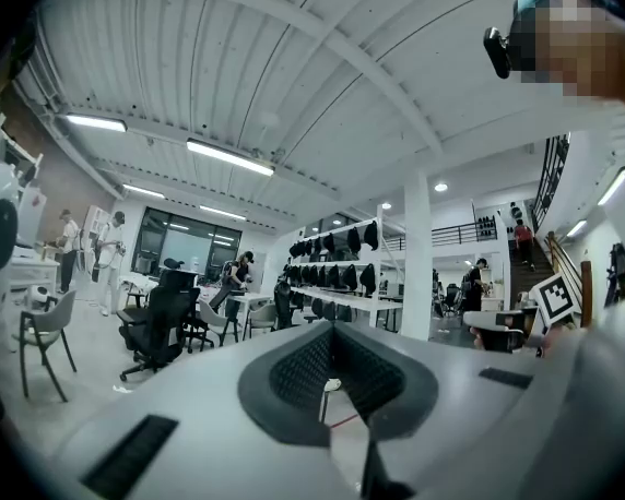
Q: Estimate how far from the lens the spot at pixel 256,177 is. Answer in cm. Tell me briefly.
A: The z-distance from the camera to the spot at pixel 256,177 is 286.1 centimetres.
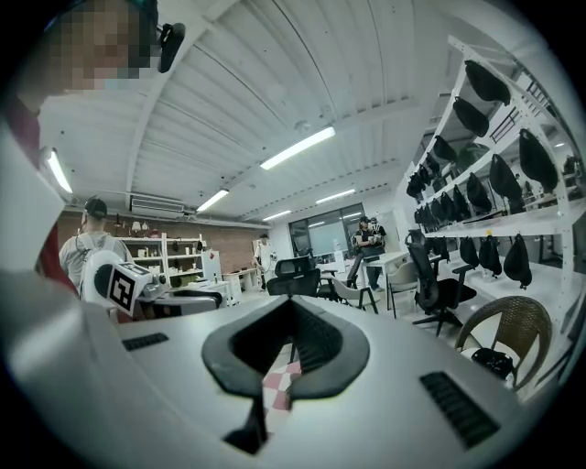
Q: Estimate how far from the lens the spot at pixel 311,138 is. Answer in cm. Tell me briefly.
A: The z-distance from the camera to the spot at pixel 311,138 is 158.8 centimetres.
